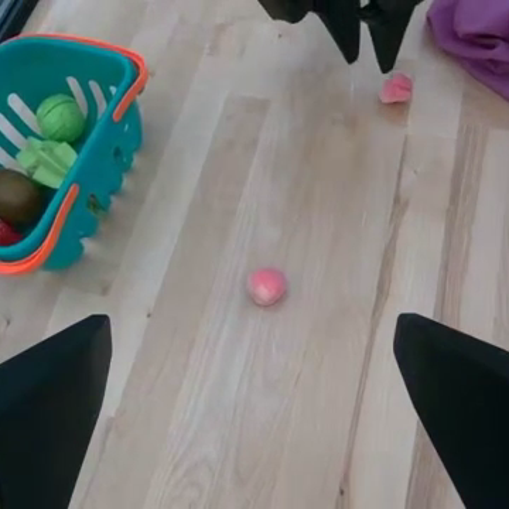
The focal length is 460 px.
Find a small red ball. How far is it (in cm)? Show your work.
Location: (266, 282)
Opposite edges: (248, 287), (286, 287)
Apparent span = 286 − 248 = 38 px
Actual span ≈ 3.2 cm
Depth = focal length × actual span / apparent span = 460 × 3.2 / 38 = 38.7 cm
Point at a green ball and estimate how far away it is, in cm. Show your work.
Location: (60, 118)
Opposite edges: (49, 98), (72, 142)
Apparent span = √((72 − 49)² + (142 − 98)²) = 50 px
Actual span ≈ 4.9 cm
Depth = focal length × actual span / apparent span = 460 × 4.9 / 50 = 45.1 cm
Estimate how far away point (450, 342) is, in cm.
8.8
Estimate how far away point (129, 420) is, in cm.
38.3
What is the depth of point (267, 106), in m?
0.48
